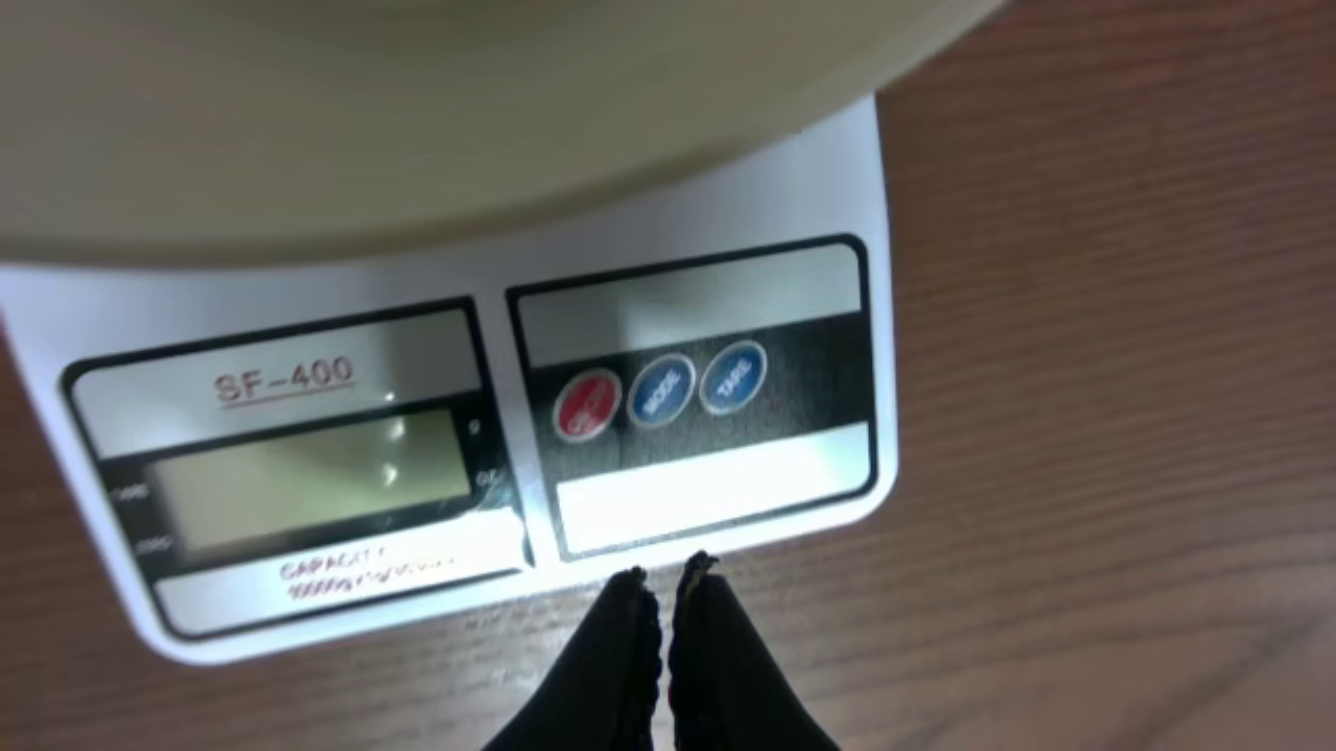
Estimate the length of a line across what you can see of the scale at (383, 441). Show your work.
Physical span ≈ 15.1 cm
Edges: (66, 474), (889, 314)
Span in the image = √((889 − 66)² + (474 − 314)²) = 838 px
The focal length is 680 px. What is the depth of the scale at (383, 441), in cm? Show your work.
Depth = focal length × physical span / span in the image = 680 × 15.1 / 838 = 12.3 cm
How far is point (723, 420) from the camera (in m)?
0.134
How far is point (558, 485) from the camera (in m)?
0.131
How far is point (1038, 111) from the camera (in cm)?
15.4
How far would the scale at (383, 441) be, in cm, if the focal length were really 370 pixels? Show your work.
Depth = focal length × physical span / span in the image = 370 × 15.1 / 838 = 6.7 cm
